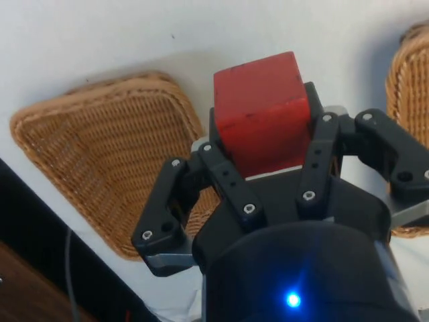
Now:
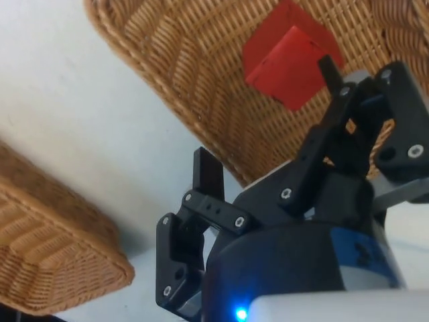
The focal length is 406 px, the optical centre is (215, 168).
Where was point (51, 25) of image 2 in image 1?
[305, 43]
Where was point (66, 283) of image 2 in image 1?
hidden
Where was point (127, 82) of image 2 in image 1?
[326, 98]
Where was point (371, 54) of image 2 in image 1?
out of view
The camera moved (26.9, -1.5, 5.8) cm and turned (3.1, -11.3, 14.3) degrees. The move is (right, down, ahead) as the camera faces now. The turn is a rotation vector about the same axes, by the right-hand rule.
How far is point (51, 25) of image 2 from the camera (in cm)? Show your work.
Match in image 1: (305, 43)
Lens distortion: small
Corrected for the turn = (305, 43) rotated by (-3.1, 11.3, -14.3) degrees = (357, 31)
Parallax in x = 357 - 51 = 306 px
Pixels from centre = 357 - 215 = 142 px
Depth = (focal length * move right - pixels from centre * move ahead) / parallax = (406 * 26.9 - 142 * 5.8) / 306 = (10921.4 - 823.6) / 306 = 10097.8 / 306 = 33.0 cm
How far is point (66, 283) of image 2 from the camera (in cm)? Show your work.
Match in image 1: hidden, so can't triangulate
Estimated depth: about 54.4 cm
